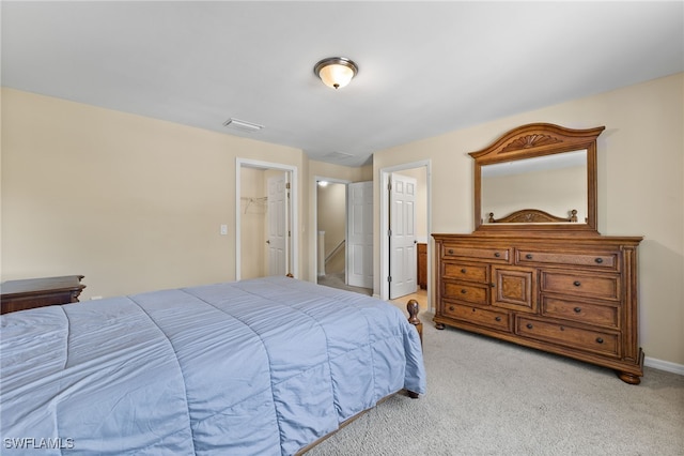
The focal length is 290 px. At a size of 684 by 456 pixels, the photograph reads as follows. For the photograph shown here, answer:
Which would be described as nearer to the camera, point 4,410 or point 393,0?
point 4,410

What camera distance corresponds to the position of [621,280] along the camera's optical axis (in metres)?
2.22

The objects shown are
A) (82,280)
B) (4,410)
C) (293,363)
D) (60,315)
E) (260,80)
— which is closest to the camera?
(4,410)

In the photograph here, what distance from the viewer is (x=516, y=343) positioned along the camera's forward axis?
8.97 ft

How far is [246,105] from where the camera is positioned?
2.83 metres

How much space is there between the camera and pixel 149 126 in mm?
3141

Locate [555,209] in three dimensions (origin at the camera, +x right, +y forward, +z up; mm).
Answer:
(2106, 2830, 185)

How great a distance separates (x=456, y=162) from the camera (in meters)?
3.62

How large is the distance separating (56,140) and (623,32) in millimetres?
4486

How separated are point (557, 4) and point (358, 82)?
52.1 inches

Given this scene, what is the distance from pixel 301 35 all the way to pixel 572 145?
264 cm

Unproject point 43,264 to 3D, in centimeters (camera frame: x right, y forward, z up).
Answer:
(-271, 260, -33)

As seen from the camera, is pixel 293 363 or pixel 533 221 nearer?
pixel 293 363

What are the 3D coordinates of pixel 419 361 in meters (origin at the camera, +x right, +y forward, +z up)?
(0.50, 1.85, -0.86)

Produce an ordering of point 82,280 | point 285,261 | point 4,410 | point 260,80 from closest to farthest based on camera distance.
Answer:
point 4,410 → point 260,80 → point 82,280 → point 285,261

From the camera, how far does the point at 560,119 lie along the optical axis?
282 cm

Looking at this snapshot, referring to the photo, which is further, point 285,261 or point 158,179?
point 285,261

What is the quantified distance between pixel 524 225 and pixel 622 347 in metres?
1.27

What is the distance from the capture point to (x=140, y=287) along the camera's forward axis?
309 centimetres

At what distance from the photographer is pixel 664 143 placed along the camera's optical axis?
91.6 inches

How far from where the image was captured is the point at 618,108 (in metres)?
2.52

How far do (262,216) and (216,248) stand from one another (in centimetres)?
207

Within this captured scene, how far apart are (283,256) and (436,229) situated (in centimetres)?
242
